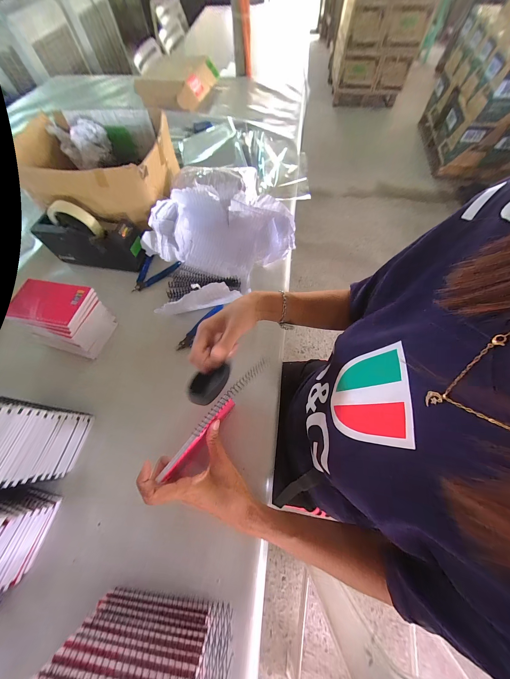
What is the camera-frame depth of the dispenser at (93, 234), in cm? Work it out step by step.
Edges: (36, 221), (145, 258)
Actual span across the view ≈ 25.5 cm
Span in the image = √((145 - 36)² + (258 - 221)²) = 115 px
Focal length ≈ 220 px
Distance from the camera = focal length × actual span / span in the image = 220 × 25.5 / 115 = 48.8 cm
